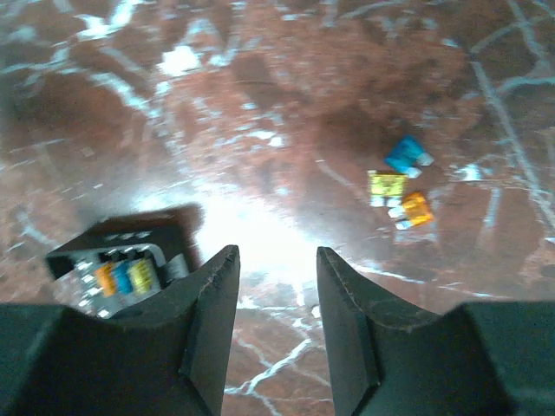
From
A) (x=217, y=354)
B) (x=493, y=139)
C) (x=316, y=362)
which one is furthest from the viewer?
(x=493, y=139)

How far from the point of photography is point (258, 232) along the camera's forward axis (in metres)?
0.22

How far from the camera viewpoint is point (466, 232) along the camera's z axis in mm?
193

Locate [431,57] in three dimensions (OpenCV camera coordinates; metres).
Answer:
(0.074, -0.075, 0.165)

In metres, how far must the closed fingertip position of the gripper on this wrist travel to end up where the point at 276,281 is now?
0.09

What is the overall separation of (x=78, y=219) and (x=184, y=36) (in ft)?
0.49

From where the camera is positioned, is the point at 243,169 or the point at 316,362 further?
the point at 243,169

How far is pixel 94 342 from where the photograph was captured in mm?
42

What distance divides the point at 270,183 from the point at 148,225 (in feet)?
0.30

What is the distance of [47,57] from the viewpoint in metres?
0.20

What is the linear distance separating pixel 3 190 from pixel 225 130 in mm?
179

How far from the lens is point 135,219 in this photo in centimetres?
23.3

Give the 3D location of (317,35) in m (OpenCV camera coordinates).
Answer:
(0.019, -0.088, 0.170)

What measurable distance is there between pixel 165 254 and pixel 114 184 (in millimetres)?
63

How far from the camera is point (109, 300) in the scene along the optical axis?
0.23m

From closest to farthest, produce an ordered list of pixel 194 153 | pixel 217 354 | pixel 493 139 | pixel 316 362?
pixel 316 362, pixel 217 354, pixel 493 139, pixel 194 153

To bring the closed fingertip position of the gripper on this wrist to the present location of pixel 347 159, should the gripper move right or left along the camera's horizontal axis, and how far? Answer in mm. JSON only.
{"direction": "right", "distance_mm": 43}

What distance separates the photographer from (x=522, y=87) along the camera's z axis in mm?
162

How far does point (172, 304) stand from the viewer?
82 mm

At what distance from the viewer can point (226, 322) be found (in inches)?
4.53

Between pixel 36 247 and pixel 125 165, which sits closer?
pixel 125 165

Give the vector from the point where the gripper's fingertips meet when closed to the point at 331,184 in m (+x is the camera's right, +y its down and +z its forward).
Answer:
(0.036, -0.033, 0.048)

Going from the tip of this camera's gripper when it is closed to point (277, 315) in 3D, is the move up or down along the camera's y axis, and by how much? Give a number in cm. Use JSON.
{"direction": "down", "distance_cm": 5.6}

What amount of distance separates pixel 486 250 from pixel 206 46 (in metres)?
0.19

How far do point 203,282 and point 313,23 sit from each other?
140mm

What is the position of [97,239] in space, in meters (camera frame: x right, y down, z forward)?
(-0.121, 0.019, 0.225)
